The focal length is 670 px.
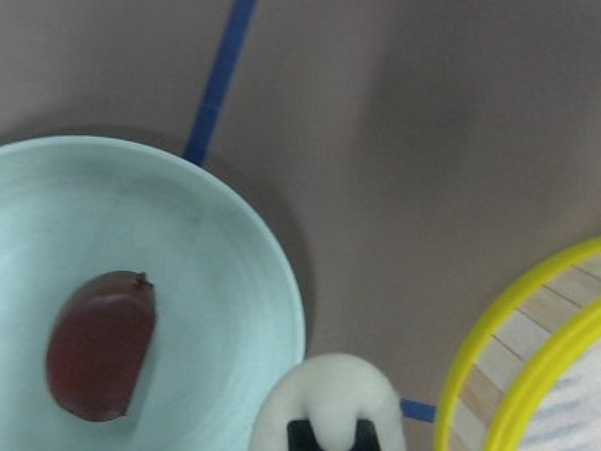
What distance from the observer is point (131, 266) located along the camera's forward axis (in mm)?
317

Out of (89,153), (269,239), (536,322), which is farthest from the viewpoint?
(536,322)

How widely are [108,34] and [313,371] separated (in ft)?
0.618

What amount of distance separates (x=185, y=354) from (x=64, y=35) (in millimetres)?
160

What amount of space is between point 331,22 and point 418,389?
19.8 cm

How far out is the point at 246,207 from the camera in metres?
0.298

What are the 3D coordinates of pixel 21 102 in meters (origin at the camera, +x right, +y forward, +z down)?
(-0.122, 0.291, -0.054)

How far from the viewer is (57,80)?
29.2 cm

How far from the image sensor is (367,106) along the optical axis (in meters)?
0.323

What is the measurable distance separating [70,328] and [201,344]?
0.072 meters

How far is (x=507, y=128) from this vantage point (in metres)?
0.340

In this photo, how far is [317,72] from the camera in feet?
1.030

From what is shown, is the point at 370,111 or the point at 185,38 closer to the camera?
the point at 185,38

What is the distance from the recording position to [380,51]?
31.7 cm

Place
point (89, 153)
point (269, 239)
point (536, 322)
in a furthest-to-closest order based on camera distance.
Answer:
point (536, 322), point (269, 239), point (89, 153)

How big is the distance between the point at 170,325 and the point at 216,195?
74 mm

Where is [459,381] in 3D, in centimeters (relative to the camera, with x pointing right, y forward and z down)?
(8.3, 35.8, 8.2)

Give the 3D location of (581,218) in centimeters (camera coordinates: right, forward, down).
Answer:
(14.9, 36.1, -0.4)

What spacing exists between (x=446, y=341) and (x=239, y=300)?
0.382ft

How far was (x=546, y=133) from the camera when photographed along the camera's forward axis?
34.5 centimetres

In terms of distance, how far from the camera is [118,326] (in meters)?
0.285

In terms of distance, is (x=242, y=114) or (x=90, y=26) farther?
(x=242, y=114)
